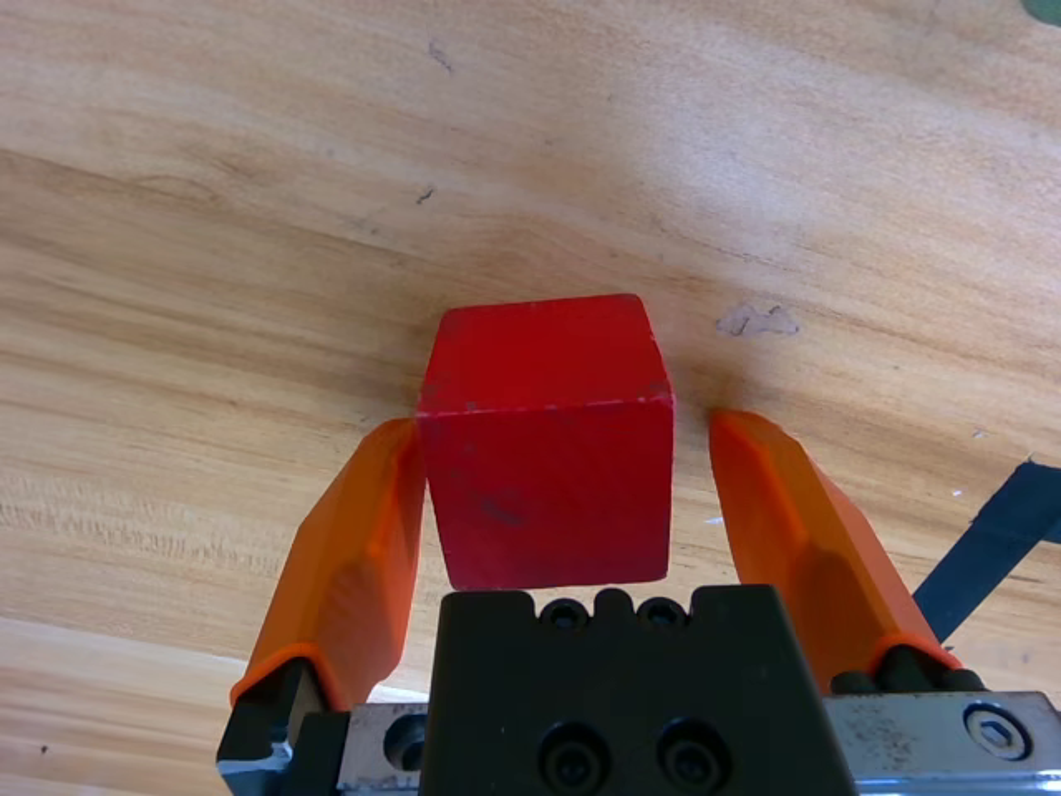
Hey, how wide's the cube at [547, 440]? In reality, the cube at [547, 440] is 4 cm wide.
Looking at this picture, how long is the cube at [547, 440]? Based on the photo, the length of the cube at [547, 440] is estimated at 5 cm.
